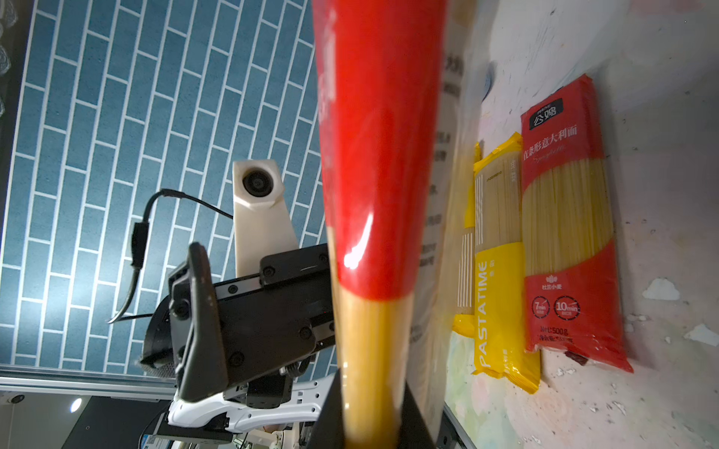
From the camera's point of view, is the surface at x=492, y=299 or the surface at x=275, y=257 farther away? the surface at x=492, y=299
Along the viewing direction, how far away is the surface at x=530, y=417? roughly 0.279 meters
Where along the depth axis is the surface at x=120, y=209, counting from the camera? roughly 0.537 meters
